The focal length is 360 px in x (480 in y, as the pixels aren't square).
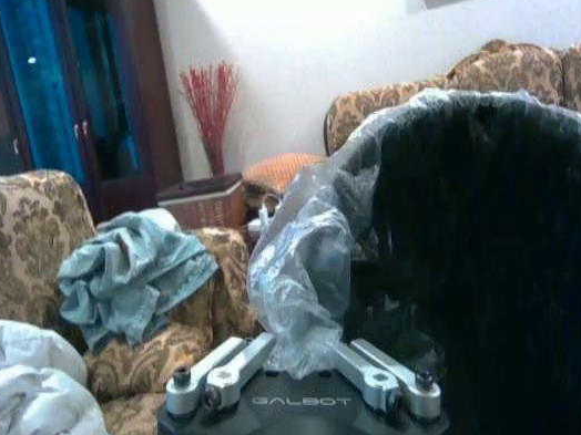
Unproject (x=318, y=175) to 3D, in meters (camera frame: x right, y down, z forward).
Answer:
(0.013, -0.016, 0.177)

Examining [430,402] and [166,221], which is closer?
[430,402]

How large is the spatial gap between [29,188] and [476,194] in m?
1.349

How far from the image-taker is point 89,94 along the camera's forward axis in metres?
2.261

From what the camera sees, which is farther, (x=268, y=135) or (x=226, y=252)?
(x=268, y=135)

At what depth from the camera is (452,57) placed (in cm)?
224.5

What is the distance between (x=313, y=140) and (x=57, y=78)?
1722 mm

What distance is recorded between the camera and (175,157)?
258.4 centimetres

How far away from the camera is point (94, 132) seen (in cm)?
230.7

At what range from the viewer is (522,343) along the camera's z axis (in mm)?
216

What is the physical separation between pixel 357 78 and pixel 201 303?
5.471 ft

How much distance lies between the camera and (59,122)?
2317 millimetres

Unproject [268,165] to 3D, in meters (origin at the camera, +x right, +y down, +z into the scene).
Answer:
(-0.134, -0.237, 2.159)

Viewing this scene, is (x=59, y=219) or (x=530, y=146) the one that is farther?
(x=59, y=219)

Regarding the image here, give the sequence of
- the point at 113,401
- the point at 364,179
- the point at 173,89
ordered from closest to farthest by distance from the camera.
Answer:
the point at 364,179
the point at 113,401
the point at 173,89

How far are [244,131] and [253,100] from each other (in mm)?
174

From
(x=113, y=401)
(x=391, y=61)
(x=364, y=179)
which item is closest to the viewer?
(x=364, y=179)

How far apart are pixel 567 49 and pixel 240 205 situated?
6.076ft

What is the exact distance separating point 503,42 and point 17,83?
308.9 cm

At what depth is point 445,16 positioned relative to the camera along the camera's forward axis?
7.249 ft

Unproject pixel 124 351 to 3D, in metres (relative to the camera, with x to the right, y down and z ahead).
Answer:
(-0.475, 0.287, 1.006)

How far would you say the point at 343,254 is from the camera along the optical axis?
154 millimetres

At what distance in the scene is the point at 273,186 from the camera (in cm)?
198.7
